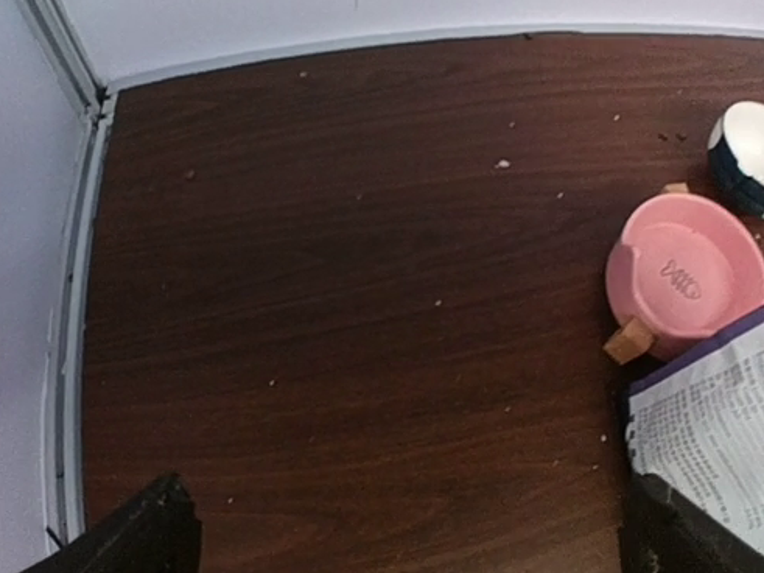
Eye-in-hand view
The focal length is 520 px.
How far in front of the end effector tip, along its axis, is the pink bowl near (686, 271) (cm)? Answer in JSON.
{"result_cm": 26.1}
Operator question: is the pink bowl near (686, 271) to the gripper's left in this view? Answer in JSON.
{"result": false}
